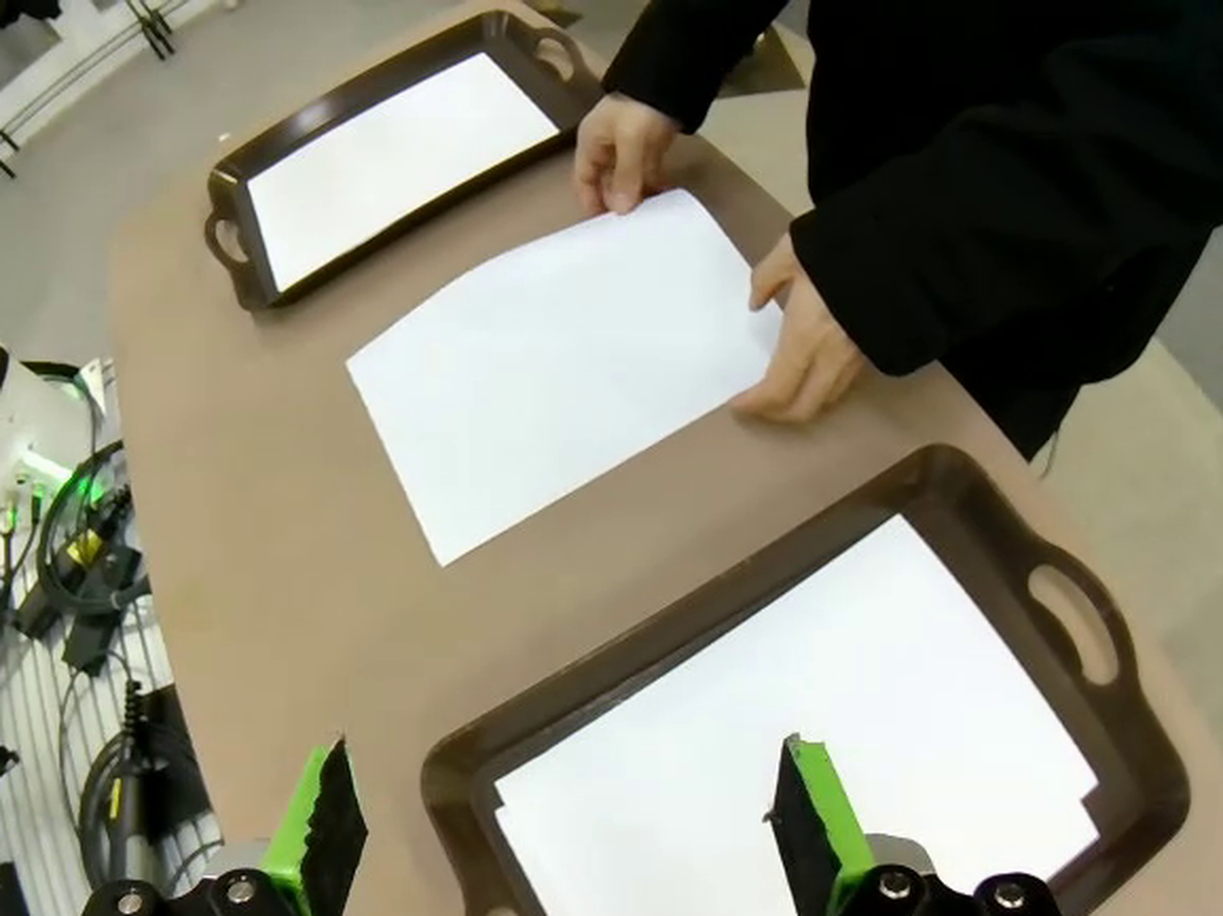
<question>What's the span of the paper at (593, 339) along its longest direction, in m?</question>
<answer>0.307 metres.</answer>
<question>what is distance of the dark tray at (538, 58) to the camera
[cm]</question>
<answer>70.3 centimetres.</answer>
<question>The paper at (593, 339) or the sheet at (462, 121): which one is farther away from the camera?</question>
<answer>The sheet.</answer>
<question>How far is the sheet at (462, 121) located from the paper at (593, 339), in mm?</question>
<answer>324 millimetres.</answer>
